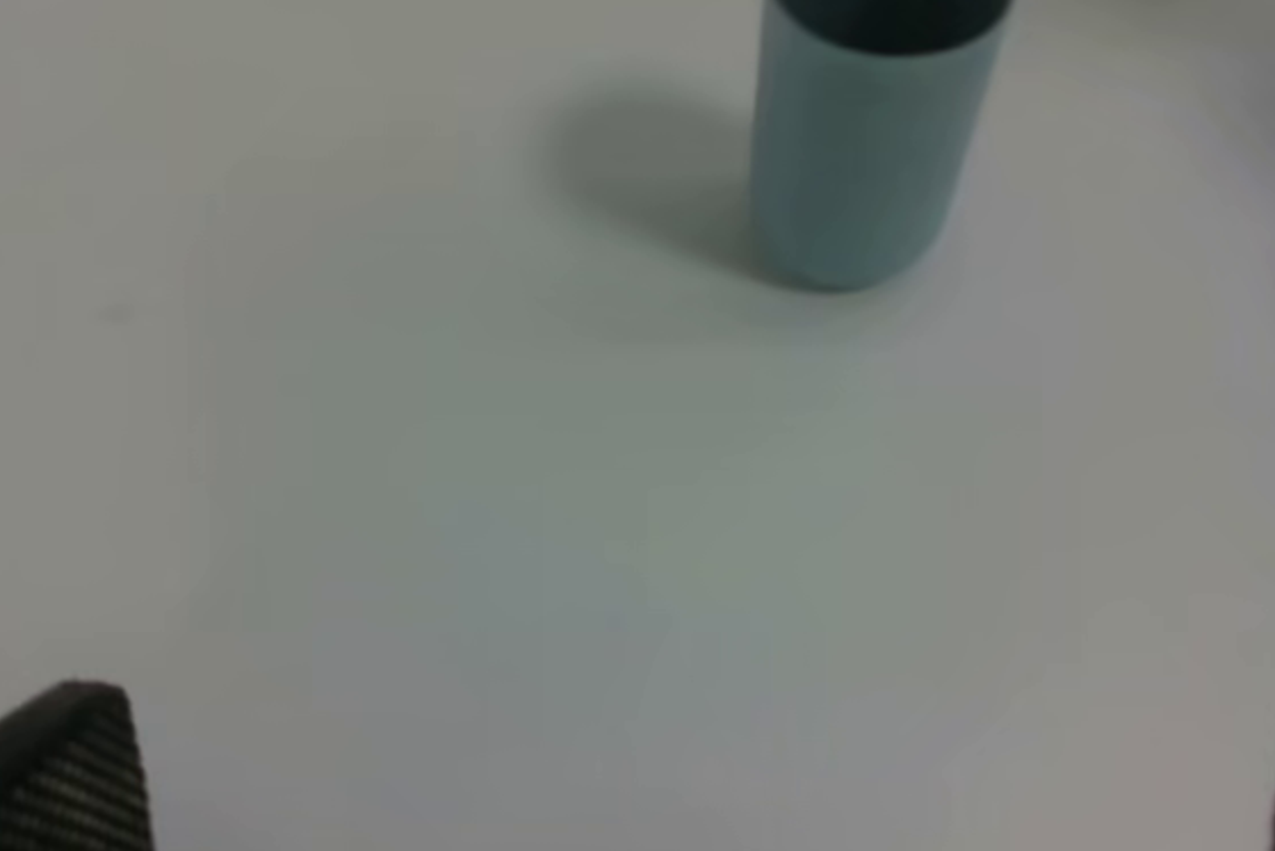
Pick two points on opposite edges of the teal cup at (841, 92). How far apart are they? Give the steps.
Physical span: about 6.0 cm
Endpoints: (759, 85), (979, 106)
Span in the image = sqrt((979 - 759)^2 + (106 - 85)^2) = 221 px
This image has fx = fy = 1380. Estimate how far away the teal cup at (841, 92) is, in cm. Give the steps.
Distance from the camera = focal length * physical span / span in the image = 1380 * 6.0 / 221 = 37.5 cm
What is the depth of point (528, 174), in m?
0.459
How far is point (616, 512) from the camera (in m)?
0.373
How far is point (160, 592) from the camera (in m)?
0.357
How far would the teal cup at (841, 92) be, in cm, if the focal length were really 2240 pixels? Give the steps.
Distance from the camera = focal length * physical span / span in the image = 2240 * 6.0 / 221 = 60.8 cm
